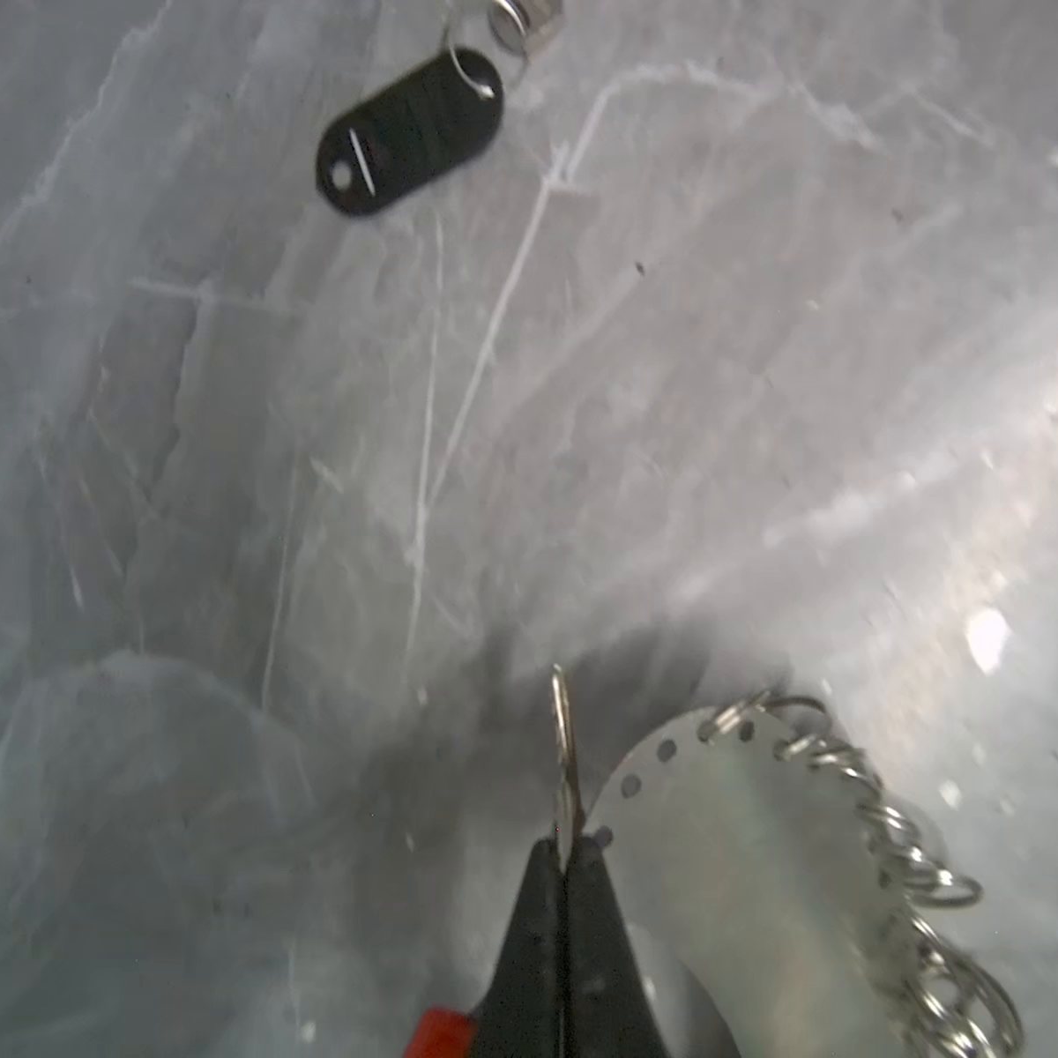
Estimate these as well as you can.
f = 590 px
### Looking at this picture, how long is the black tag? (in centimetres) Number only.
5.0

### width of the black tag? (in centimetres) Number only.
2.3

